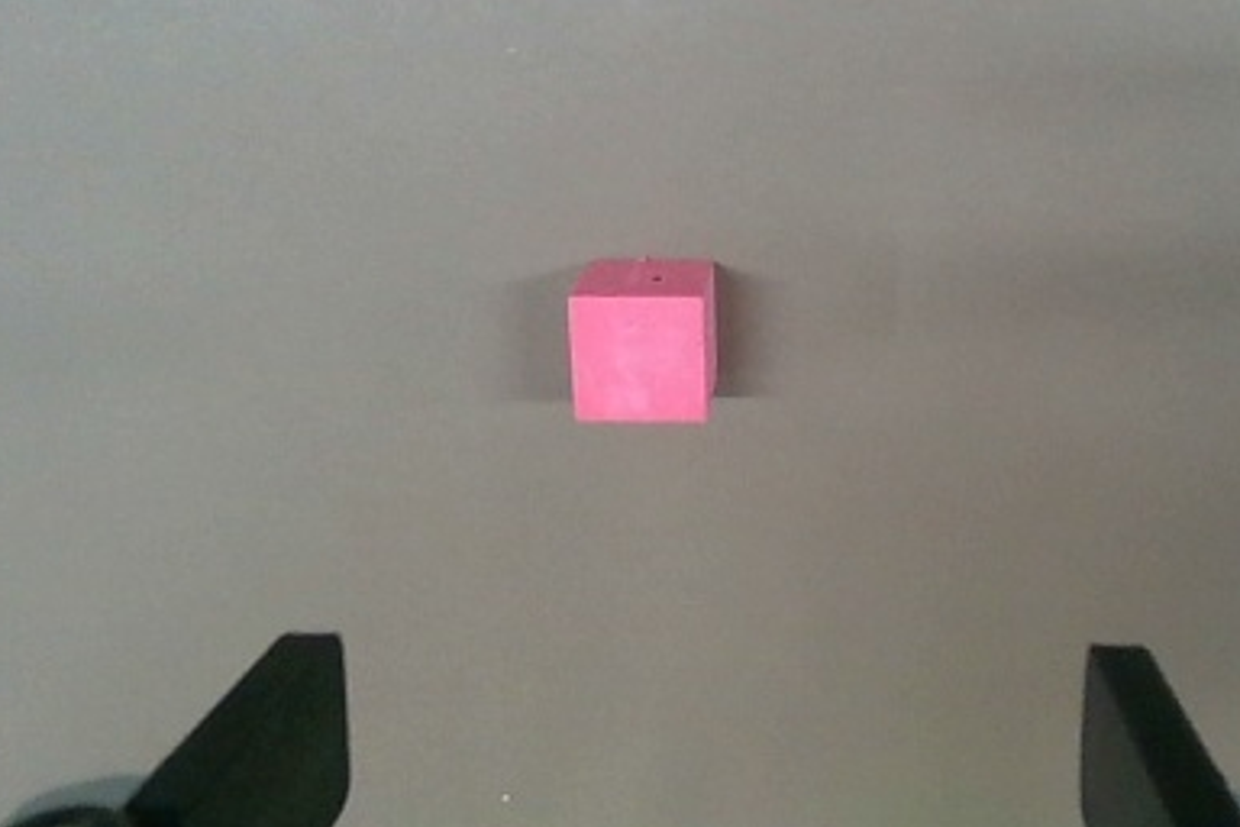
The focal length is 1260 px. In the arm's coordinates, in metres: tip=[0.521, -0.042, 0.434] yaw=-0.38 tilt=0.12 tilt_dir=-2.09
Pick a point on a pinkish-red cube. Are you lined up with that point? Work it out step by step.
Pinkish-red cube: at (637, 311)
Spot straight below the gripper: (787, 187)
Offset right in the image ≈ -0.065 m
Offset up in the image ≈ -0.045 m
Image right, in the arm's axes = (cos(yaw), sin(yaw)) = (cos(-0.38), sin(-0.38)) = (0.929, -0.371)
Image up, in the arm's axes = (-sin(yaw), cos(yaw)) = (0.371, 0.929)
Move = offset right × image right + offset up × image up = -0.065 × (0.929, -0.371) + (-0.045) × (0.371, 0.929) = (-0.077, -0.018) m
New position = tip + move = (0.521, -0.042) + (-0.077, -0.018) = (0.444, -0.060) m
Length of the move = √((-0.077)² + (-0.018)²) = 0.079 m
Lined up (within 0.02 m)? 0.079 ≥ 0.02, so no
